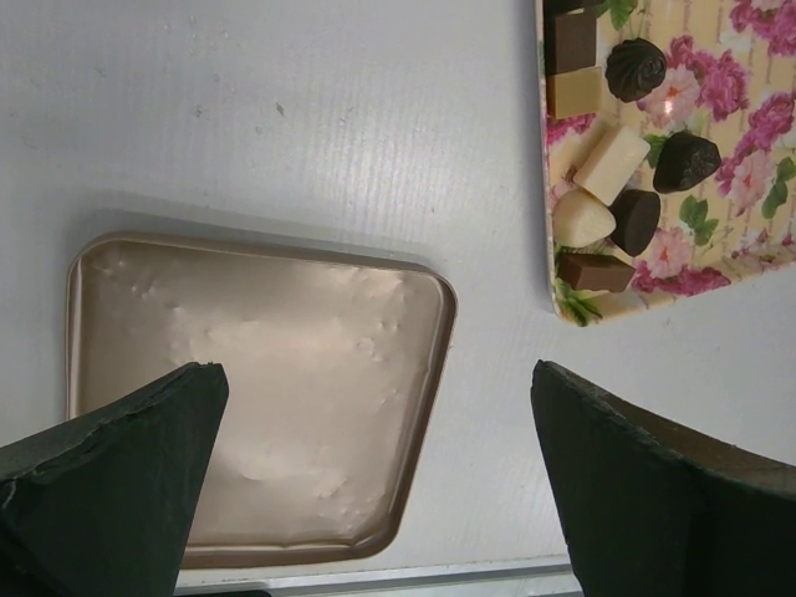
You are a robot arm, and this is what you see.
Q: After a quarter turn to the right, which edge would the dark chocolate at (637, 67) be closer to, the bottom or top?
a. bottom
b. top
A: a
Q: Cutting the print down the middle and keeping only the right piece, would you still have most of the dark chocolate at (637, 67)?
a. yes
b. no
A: a
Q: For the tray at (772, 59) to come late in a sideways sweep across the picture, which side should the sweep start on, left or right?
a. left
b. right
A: a
